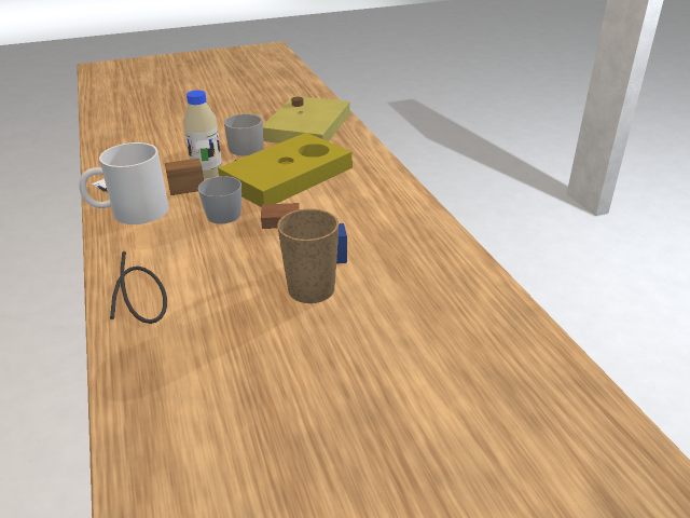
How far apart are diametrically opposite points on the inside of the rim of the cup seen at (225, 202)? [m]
about 0.060 m
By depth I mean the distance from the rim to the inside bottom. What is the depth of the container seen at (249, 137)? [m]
about 0.050 m
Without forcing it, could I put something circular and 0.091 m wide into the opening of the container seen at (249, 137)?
no
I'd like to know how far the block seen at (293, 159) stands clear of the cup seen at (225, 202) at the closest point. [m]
about 0.024 m
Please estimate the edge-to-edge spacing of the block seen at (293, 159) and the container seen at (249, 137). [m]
about 0.047 m
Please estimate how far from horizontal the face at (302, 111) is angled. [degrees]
about 1°
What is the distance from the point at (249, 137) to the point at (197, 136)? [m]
about 0.117 m
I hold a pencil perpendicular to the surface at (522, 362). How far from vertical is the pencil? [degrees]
about 0°
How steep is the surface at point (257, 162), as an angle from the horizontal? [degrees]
about 0°
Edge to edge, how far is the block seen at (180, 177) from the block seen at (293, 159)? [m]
about 0.025 m
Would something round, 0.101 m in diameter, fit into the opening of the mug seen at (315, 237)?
no
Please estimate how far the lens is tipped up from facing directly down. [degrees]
about 55°
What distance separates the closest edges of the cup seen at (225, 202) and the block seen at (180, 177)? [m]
about 0.057 m
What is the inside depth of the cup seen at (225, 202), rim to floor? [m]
about 0.047 m
